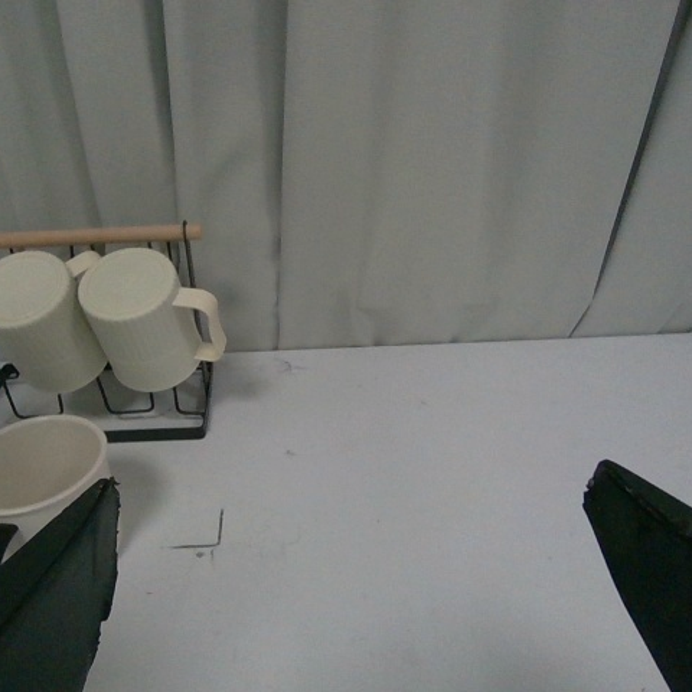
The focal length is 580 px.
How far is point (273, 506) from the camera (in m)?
0.441
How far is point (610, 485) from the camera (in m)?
0.093
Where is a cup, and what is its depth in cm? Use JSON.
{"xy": [136, 303], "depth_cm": 41.5}
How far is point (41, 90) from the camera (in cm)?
47.0
